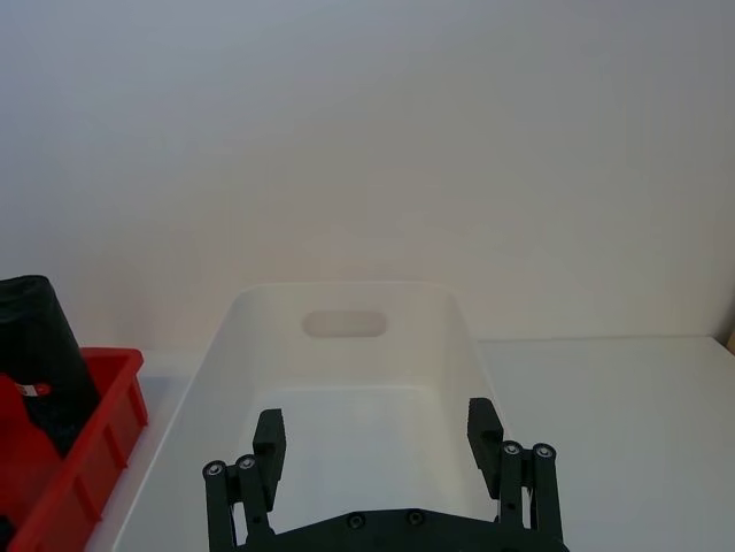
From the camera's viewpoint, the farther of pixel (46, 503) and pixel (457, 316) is pixel (457, 316).
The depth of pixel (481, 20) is 37.0 cm.
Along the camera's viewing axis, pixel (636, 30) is 37.6 cm out.
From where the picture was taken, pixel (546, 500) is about 12.5 cm away.
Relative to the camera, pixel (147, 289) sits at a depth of 48.0 cm.
